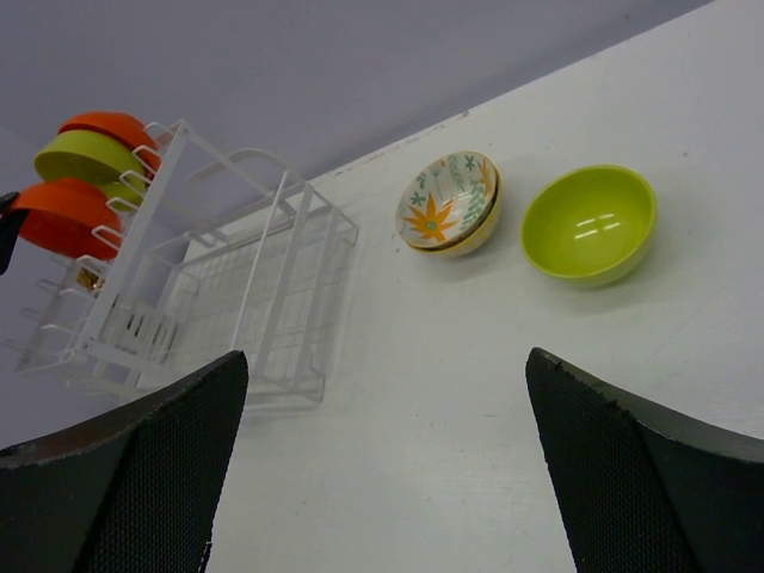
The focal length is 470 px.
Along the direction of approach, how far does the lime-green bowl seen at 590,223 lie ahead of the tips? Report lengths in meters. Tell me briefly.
0.237 m.
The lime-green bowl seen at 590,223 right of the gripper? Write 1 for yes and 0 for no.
1
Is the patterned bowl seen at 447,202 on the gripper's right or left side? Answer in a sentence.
The answer is right.
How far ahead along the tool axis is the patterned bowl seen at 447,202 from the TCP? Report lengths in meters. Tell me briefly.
Still 0.345 m.
